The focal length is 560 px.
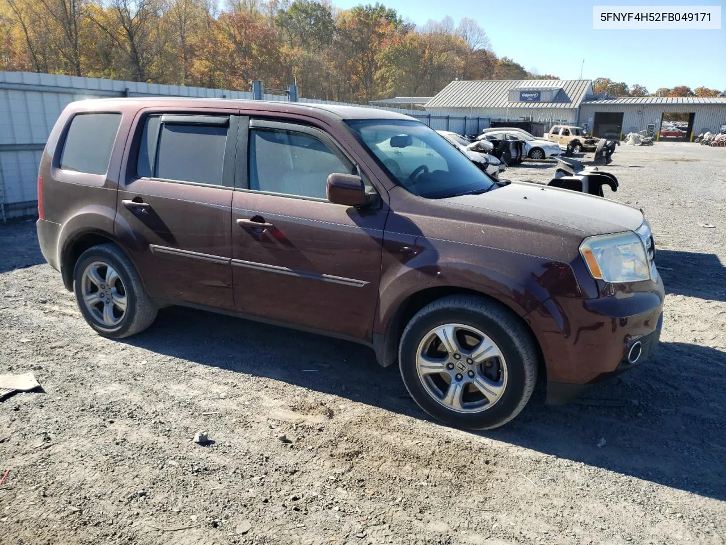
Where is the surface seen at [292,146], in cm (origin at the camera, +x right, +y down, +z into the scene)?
(-49, -89, 397)

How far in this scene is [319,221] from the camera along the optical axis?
147 inches

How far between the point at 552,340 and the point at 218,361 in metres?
2.61

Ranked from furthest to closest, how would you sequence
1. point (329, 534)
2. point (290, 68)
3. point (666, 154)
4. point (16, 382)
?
1. point (290, 68)
2. point (666, 154)
3. point (16, 382)
4. point (329, 534)

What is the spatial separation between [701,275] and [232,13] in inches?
2378

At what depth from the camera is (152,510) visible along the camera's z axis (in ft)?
8.99

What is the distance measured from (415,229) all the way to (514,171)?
2034 centimetres

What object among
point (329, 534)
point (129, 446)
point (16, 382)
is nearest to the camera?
point (329, 534)

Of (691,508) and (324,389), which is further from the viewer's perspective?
(324,389)

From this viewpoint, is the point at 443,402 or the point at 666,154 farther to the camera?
the point at 666,154

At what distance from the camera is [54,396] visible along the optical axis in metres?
3.87

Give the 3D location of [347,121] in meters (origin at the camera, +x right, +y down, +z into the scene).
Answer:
(-0.11, -1.05, 3.90)

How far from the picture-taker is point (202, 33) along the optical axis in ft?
180

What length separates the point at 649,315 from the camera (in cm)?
334

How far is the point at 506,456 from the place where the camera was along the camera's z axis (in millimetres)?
3258

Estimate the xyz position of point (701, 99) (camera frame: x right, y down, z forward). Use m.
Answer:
(35.96, -18.39, 59.66)

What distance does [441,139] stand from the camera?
477 centimetres

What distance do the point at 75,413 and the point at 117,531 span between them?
1.31 m

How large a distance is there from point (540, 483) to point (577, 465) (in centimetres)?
31

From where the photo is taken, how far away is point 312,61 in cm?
6631

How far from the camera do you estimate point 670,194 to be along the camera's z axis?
1537 cm

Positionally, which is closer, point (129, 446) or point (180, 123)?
point (129, 446)

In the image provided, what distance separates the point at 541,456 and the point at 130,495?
226cm
